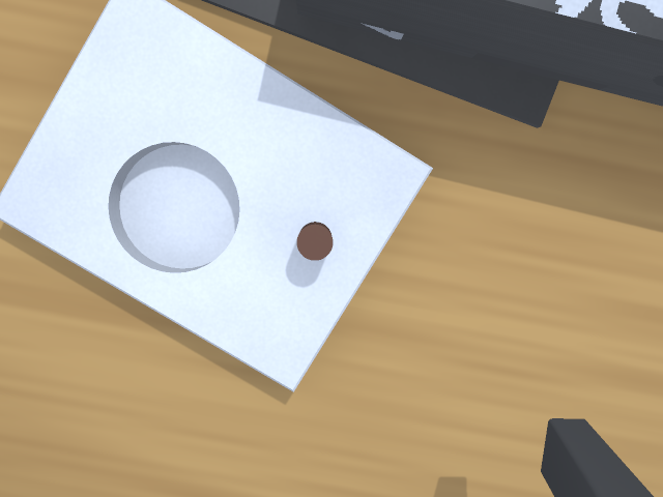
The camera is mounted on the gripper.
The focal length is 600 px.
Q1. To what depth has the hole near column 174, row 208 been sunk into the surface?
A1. 0.7 centimeters.

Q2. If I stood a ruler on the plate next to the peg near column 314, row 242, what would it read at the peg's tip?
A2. 1.0 centimeters.

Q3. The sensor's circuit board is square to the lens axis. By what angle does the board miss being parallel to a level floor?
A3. 6 degrees.

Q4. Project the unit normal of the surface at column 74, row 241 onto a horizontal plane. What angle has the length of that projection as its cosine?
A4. 90 degrees.

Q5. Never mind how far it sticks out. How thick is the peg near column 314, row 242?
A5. 0.7 centimeters.

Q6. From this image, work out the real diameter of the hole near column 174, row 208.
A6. 2.7 centimeters.

